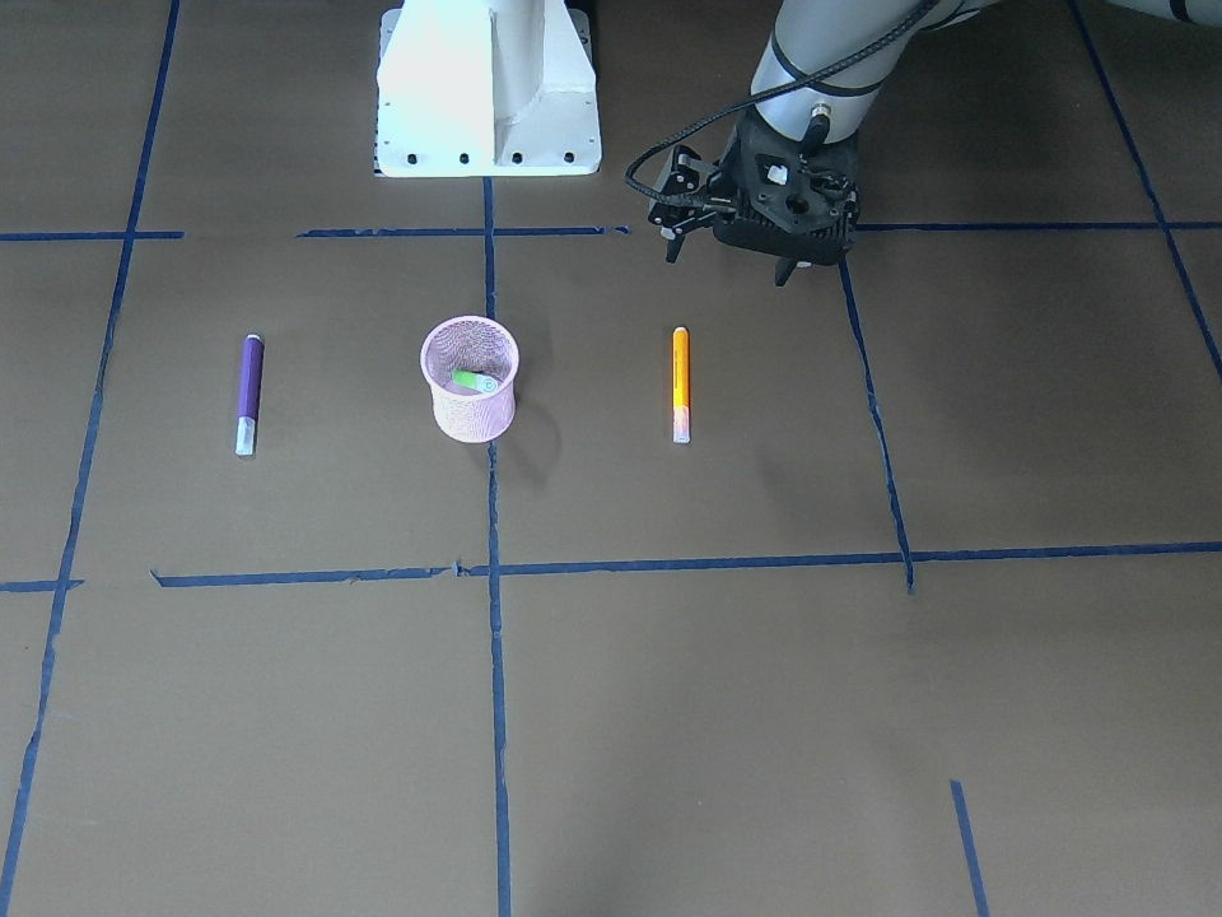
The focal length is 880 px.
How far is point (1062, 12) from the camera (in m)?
1.185
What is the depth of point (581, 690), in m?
0.788
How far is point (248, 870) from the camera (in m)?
0.723
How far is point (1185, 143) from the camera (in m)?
1.093
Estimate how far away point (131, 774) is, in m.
0.749
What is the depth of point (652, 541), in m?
0.850
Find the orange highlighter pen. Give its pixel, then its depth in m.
(680, 341), 0.936 m
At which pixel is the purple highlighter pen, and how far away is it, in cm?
(251, 386), 89.2 cm
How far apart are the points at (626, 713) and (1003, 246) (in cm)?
69.9
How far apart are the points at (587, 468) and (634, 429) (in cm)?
6.4
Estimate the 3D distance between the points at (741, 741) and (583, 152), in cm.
67.5
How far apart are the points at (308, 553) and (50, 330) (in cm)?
37.8
